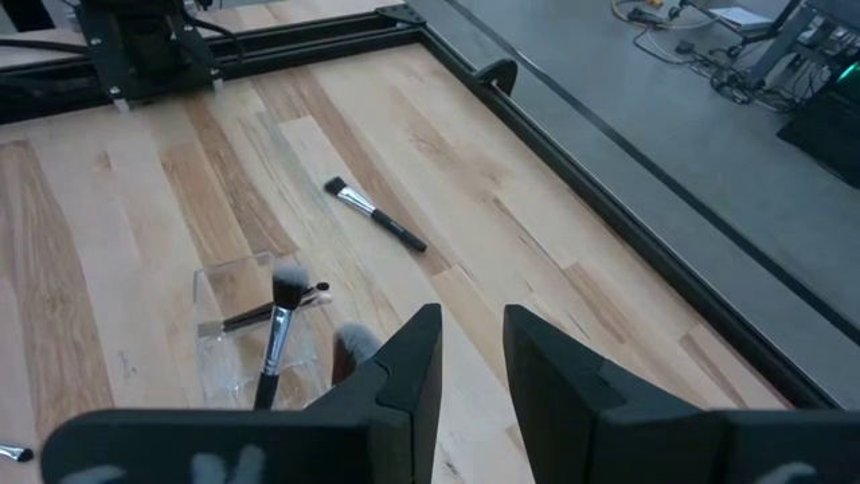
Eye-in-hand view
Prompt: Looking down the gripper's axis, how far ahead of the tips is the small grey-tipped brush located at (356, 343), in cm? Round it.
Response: 10 cm forward.

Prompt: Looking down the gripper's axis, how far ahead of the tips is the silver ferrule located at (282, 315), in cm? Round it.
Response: 13 cm forward.

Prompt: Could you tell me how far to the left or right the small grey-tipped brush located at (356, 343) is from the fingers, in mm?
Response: My estimate is 50 mm to the left.

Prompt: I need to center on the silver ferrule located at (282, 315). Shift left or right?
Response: I'm going with left.

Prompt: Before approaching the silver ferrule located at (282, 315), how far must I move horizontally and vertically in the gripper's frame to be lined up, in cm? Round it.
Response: You'd move 10 cm to the left and 7 cm down.

